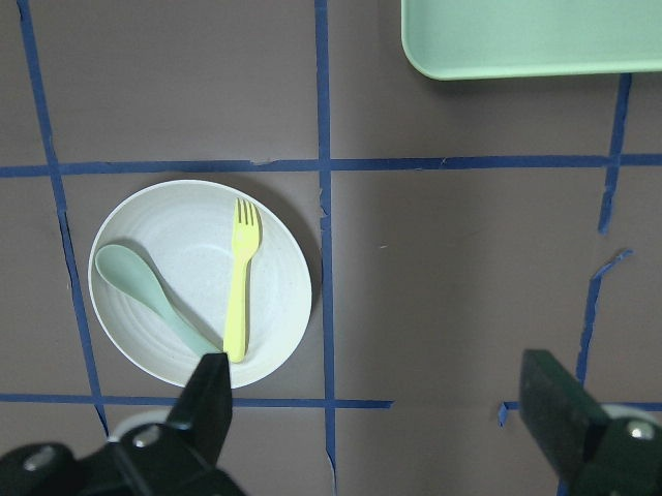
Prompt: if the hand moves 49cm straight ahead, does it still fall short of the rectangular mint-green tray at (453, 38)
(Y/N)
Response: N

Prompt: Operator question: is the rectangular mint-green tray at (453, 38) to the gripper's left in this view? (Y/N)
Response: N

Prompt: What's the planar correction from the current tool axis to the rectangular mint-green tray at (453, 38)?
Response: 7.0cm to the right, then 15.0cm up

